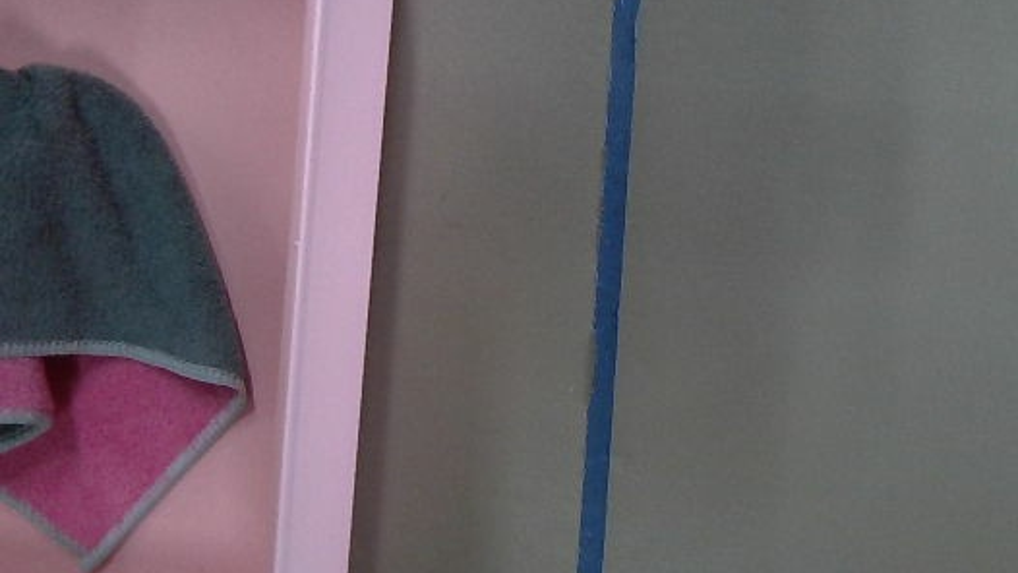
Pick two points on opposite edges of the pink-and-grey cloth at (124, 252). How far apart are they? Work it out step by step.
Real size ≈ 17.5 cm
Endpoints: (124, 95), (124, 537)
Size in the image = 537 - 95 = 442 px
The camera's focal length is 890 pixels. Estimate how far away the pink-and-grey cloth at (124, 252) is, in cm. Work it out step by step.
Distance = focal length * real size / size in the image = 890 * 17.5 / 442 = 35.2 cm
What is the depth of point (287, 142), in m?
0.354
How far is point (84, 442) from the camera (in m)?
0.355
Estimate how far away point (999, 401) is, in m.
0.357
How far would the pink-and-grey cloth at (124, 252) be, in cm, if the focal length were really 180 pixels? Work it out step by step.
Distance = focal length * real size / size in the image = 180 * 17.5 / 442 = 7.1 cm
